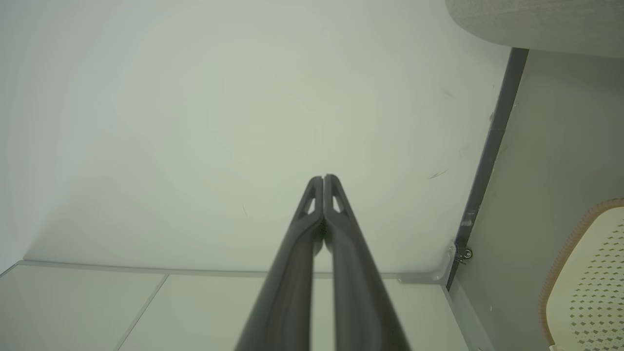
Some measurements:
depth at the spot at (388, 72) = 65.5 cm
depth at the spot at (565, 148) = 50.1 cm
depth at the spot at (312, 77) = 65.4 cm
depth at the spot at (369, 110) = 70.0 cm
